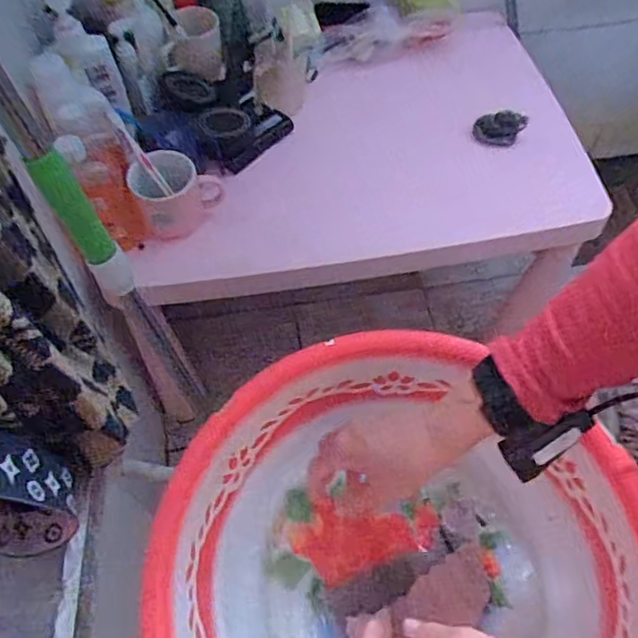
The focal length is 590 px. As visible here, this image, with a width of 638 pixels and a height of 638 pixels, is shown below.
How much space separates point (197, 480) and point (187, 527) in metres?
0.040

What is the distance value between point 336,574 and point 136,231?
50.9cm

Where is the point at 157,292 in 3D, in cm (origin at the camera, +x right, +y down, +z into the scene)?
(-22.0, -3.6, 80.3)

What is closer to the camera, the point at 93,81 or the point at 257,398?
the point at 257,398

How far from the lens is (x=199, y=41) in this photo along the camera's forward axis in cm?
97.6

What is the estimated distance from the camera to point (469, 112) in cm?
115.3

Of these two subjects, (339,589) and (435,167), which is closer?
(339,589)

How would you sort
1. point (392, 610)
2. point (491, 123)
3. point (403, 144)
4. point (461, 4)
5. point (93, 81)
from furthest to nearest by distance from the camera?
1. point (403, 144)
2. point (461, 4)
3. point (491, 123)
4. point (93, 81)
5. point (392, 610)

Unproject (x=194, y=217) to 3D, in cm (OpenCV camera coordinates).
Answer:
(-17.7, -14.4, 83.4)

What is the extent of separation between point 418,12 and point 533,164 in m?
0.414

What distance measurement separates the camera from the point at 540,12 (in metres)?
1.118

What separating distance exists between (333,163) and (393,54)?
0.688ft

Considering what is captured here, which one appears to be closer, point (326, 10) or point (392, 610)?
point (392, 610)

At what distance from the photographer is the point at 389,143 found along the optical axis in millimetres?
1117

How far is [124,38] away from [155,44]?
10.4cm

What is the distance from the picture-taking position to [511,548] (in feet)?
1.775

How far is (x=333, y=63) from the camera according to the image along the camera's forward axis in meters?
0.986

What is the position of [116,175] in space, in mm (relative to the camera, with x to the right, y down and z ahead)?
(-260, -185, 758)

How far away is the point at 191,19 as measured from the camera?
96.0 cm

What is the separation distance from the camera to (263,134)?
0.924m

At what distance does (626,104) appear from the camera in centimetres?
141.7

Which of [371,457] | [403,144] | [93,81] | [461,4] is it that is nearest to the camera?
[371,457]

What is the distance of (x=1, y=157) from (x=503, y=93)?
108.8 centimetres
